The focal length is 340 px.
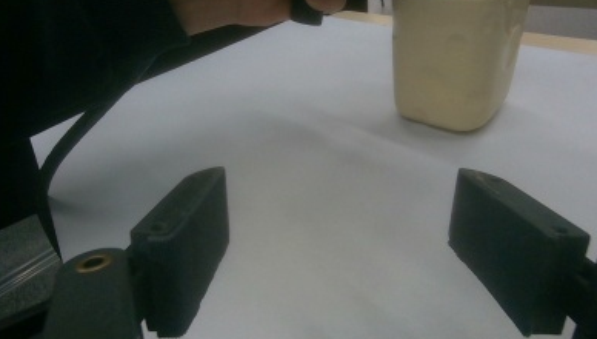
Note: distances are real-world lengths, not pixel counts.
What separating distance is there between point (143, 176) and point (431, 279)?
261 mm

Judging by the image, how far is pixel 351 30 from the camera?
1.746ft

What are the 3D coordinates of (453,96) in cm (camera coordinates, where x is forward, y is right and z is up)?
(25.8, 12.2, 5.8)

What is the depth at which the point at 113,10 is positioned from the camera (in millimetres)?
233

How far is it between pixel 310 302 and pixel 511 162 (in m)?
0.181

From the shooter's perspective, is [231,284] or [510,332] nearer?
[510,332]

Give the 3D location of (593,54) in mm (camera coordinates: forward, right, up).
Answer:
(377, 345, 134)

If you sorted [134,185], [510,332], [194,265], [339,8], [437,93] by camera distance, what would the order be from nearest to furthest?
[194,265] → [510,332] → [339,8] → [437,93] → [134,185]

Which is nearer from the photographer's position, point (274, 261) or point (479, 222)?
point (479, 222)

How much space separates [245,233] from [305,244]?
0.150ft

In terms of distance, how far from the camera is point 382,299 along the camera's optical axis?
0.184m

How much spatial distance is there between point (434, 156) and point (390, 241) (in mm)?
93

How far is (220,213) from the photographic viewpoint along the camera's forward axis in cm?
9.3

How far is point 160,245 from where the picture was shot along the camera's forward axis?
67 millimetres

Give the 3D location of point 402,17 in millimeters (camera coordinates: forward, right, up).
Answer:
(251, 80, 116)

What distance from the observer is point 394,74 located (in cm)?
28.9

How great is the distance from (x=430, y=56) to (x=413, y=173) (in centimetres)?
9.1

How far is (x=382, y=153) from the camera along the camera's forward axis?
0.919 ft

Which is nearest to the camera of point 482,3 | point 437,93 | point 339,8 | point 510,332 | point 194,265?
point 194,265

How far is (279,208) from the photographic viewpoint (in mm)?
253

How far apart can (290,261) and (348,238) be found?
0.041m

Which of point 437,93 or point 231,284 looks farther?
point 437,93

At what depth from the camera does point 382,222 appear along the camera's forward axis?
224 millimetres
